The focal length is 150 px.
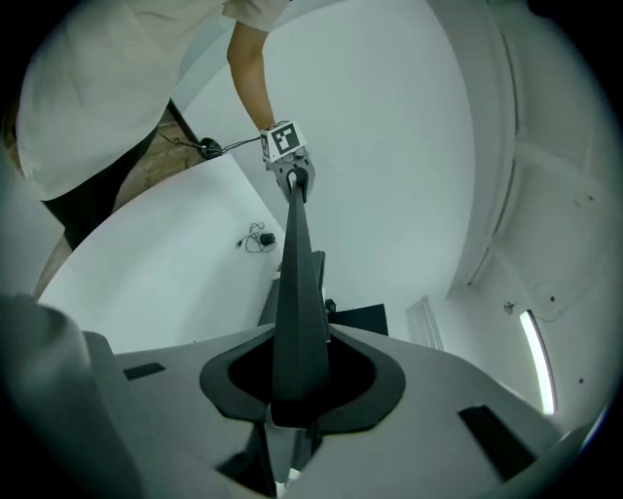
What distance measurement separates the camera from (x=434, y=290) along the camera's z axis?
7.519 ft

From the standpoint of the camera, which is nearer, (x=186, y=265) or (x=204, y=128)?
(x=186, y=265)

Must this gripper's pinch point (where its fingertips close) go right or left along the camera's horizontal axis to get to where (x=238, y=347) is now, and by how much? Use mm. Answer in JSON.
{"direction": "left", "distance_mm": 31}

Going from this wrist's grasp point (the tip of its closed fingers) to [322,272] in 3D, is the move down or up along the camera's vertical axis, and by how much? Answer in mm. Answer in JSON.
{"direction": "down", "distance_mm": 40}

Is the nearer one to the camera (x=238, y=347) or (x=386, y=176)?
(x=238, y=347)

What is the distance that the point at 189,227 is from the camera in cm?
39.2

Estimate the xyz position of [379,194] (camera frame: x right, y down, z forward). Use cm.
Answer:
(67.3, -53.4, 128.7)

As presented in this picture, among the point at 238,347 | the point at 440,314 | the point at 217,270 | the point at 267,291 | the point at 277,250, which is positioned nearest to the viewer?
the point at 238,347

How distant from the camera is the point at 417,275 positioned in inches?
79.71

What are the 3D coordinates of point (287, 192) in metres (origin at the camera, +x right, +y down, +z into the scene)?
(-0.055, -0.148, 0.361)

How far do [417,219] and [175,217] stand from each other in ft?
6.34

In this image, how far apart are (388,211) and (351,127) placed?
88.3cm

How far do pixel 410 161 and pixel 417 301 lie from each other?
2.73m

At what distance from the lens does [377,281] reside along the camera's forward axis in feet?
7.19

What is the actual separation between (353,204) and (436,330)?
2.80 metres

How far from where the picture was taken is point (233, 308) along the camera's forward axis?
0.47m

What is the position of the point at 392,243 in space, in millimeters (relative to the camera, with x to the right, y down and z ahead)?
(1027, -85, 1664)

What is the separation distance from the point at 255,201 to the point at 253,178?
29.97 inches

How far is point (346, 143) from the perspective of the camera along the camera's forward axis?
1027 millimetres

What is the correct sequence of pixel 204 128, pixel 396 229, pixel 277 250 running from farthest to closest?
pixel 396 229
pixel 204 128
pixel 277 250

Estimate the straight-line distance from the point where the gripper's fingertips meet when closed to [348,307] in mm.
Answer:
3046

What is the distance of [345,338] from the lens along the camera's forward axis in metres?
0.08

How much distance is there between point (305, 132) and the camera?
1.00m

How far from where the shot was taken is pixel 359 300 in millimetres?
2621

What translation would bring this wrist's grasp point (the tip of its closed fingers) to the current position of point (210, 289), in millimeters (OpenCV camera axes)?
(-309, 75, 308)

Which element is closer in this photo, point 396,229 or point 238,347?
point 238,347

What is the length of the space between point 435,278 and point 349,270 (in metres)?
1.59
